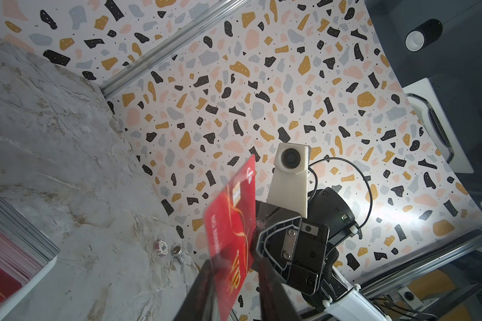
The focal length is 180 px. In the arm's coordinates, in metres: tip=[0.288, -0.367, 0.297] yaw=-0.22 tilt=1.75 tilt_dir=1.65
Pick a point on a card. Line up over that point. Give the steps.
Card: at (233, 227)
Spot straight below the gripper: (229, 273)
Error right in the image: about -0.018 m (measured parallel to the ground, though from here the point appears right of the landing spot)
Error up in the image: about 0.005 m
Image right, in the arm's axes = (cos(yaw), sin(yaw)) = (cos(-0.22), sin(-0.22)) = (0.976, -0.218)
Image up, in the arm's axes = (-sin(yaw), cos(yaw)) = (0.218, 0.976)
Move = error right * image right + error up * image up = -0.018 * (0.976, -0.218) + 0.005 * (0.218, 0.976) = (-0.016, 0.009) m
Goal = tip + move = (0.288, -0.367) + (-0.016, 0.009) = (0.272, -0.358) m
Length of the move = sqrt((-0.016)^2 + 0.009^2) = 0.018 m
Lined up before the move (within 0.02 m)? 0.018 < 0.02, so yes
